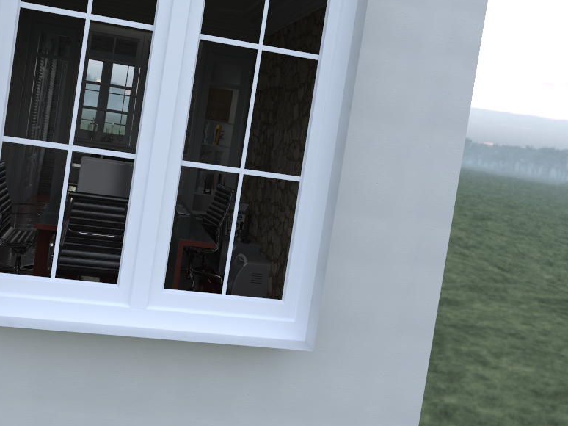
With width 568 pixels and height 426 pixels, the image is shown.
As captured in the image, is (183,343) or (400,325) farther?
(400,325)

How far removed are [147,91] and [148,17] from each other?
5.65 m

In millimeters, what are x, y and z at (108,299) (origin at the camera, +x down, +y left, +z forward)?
(366, 747, 2758)

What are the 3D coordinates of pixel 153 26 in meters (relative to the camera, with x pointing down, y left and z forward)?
(-0.78, 0.55, 2.66)

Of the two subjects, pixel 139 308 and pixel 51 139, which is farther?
pixel 51 139

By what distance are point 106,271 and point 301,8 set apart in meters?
3.21

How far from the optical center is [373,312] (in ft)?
10.5

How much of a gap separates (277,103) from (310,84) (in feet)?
3.61

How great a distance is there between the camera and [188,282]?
21.7ft

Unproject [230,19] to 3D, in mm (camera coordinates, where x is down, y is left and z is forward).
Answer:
(-2446, 679, 8054)

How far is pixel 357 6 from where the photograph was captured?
9.25ft

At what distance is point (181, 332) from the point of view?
282cm

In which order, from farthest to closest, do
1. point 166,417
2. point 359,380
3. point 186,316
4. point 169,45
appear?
point 359,380 → point 166,417 → point 186,316 → point 169,45

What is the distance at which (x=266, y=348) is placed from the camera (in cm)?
310

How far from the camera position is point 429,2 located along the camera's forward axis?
3.05m

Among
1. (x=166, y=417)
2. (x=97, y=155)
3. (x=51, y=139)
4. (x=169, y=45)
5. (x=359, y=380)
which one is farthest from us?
(x=51, y=139)

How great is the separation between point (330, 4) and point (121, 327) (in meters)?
1.66

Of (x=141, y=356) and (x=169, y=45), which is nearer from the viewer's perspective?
(x=169, y=45)

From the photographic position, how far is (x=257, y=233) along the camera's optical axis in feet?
23.1

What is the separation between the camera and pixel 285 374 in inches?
124

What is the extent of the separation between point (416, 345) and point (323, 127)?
47.4 inches

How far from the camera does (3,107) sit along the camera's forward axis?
2.54 m

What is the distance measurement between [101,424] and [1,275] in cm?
83
